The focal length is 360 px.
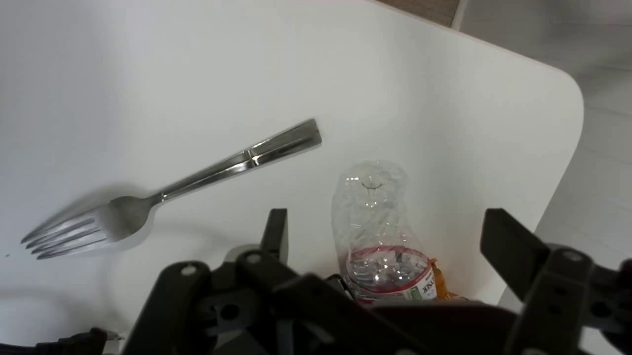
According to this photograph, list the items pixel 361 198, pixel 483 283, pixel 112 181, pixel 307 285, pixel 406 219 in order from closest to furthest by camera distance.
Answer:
pixel 307 285
pixel 112 181
pixel 361 198
pixel 406 219
pixel 483 283

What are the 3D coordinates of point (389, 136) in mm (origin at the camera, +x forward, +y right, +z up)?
(306, 60, 36)

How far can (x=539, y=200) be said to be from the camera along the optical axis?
41.0cm

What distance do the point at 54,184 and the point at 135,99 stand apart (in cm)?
7.5

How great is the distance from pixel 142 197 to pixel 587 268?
250 millimetres

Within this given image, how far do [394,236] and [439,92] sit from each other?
139 mm

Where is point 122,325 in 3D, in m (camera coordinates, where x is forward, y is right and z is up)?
(0.287, -0.156, -0.116)

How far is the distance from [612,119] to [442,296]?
2.160 ft

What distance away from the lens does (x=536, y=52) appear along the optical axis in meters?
0.89

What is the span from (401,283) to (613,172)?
0.69 metres

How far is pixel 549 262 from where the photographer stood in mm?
113

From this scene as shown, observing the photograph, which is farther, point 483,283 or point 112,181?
point 483,283

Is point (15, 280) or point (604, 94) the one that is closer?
point (15, 280)

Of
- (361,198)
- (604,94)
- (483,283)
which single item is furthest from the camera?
(604,94)

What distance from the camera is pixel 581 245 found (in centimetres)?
78.9

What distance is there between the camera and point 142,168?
24.5 centimetres

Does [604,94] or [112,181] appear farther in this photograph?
[604,94]

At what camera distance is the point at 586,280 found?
10.1cm

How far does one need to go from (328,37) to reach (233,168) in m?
0.12

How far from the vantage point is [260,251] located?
0.12m

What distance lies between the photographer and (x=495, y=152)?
0.36m

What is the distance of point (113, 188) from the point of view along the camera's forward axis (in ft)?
0.80

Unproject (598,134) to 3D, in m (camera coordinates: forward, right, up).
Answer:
(0.763, 0.589, 0.094)
